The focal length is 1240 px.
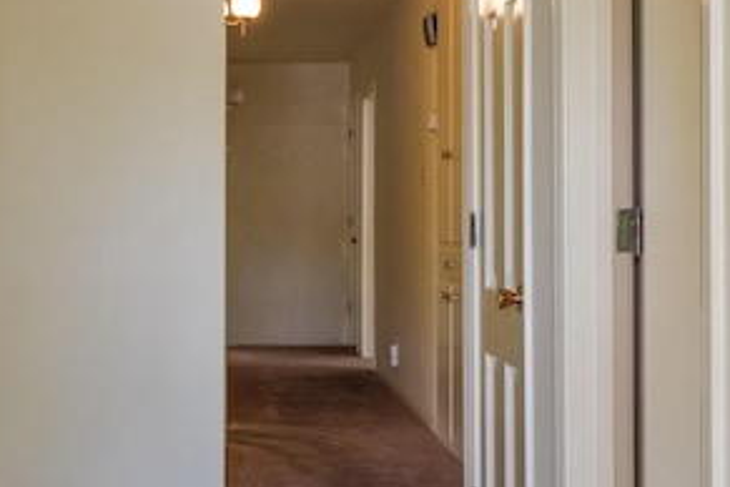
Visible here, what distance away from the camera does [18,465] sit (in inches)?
167

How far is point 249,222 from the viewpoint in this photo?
10.8 meters

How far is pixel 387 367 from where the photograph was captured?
829 centimetres

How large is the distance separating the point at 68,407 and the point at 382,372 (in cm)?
449

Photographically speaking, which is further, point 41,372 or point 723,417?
point 41,372

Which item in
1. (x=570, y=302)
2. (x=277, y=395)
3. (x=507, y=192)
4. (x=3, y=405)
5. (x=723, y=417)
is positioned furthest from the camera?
(x=277, y=395)

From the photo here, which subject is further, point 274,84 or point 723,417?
point 274,84

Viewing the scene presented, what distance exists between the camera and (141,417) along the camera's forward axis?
432 centimetres

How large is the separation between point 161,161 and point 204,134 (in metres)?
0.18

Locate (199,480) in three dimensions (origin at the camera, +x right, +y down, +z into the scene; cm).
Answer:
(-59, 85, 437)

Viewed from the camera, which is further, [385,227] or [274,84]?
[274,84]

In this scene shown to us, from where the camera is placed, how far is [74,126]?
4259 millimetres

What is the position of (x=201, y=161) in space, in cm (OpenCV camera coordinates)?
(-57, -29, 432)

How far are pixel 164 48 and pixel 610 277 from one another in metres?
2.30

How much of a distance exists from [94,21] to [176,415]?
1421 millimetres

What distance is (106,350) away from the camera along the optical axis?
4.30 metres

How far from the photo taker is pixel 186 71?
170 inches

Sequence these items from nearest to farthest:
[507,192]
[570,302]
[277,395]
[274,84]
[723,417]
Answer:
[723,417] < [570,302] < [507,192] < [277,395] < [274,84]

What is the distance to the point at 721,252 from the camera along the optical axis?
167cm

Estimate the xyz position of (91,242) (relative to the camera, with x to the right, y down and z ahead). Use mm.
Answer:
(-961, -4, 4275)

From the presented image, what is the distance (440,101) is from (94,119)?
7.13ft

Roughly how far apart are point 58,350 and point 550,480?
2207 millimetres

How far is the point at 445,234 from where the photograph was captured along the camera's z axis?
6053 millimetres
